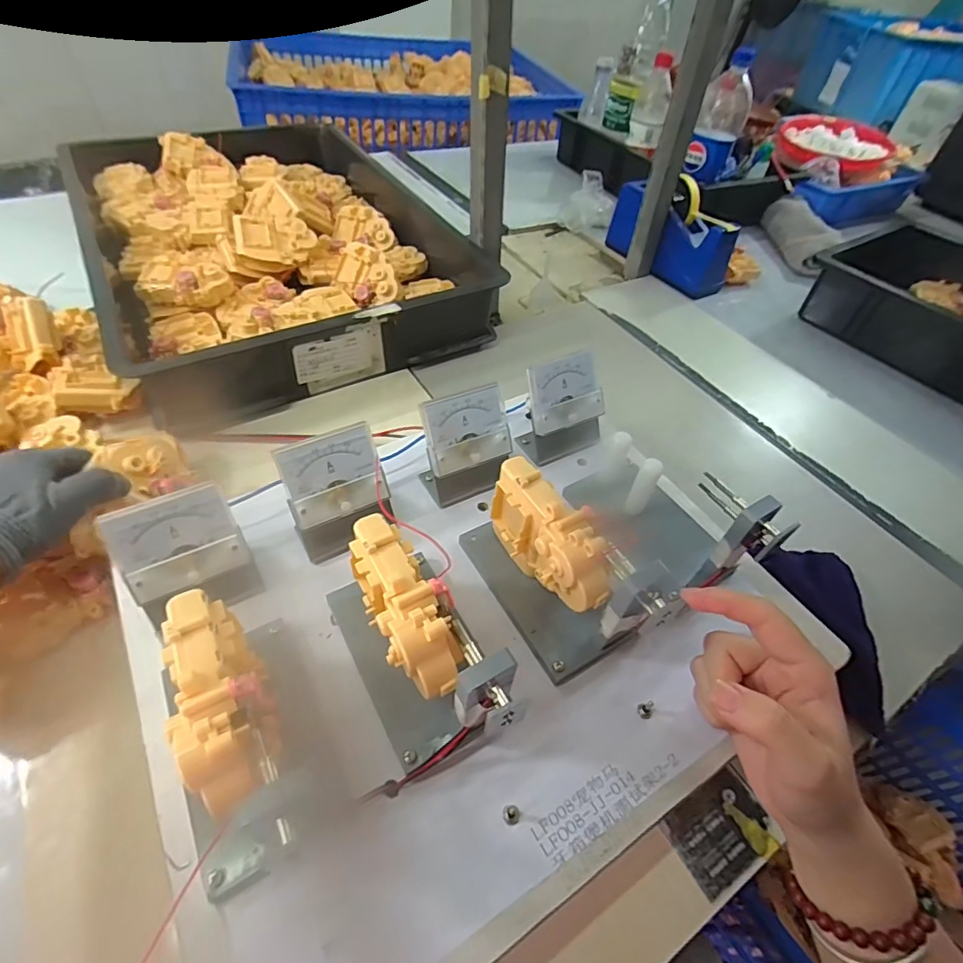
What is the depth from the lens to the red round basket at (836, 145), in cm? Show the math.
Opposite edges: (776, 132), (894, 156)
Actual span across the view ~ 27.6 cm
Apparent span = sqrt((894 - 776)**2 + (156 - 132)**2) = 120 px
Focal length ~ 510 px
Distance = focal length * actual span / apparent span = 510 * 27.6 / 120 = 117.3 cm
